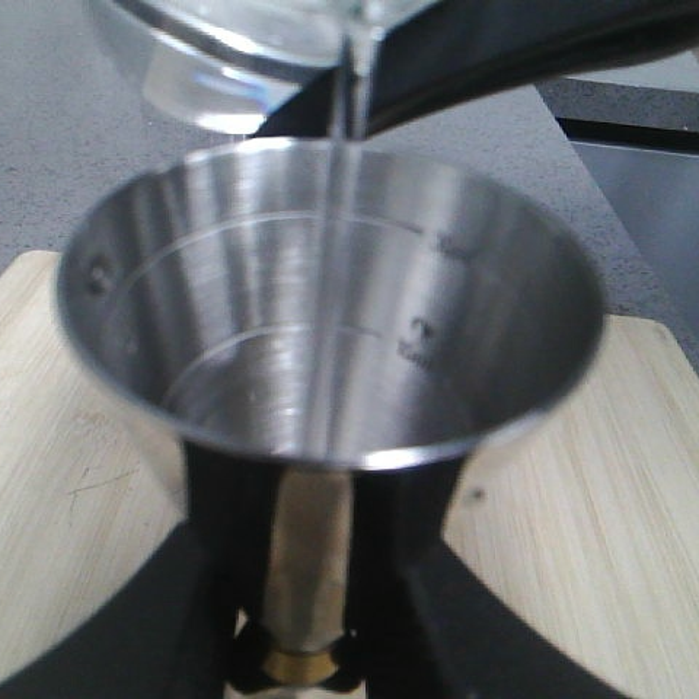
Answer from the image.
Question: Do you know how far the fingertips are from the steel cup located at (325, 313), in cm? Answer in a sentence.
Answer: The steel cup located at (325, 313) is located 4.6 cm from the end effector's fingertips.

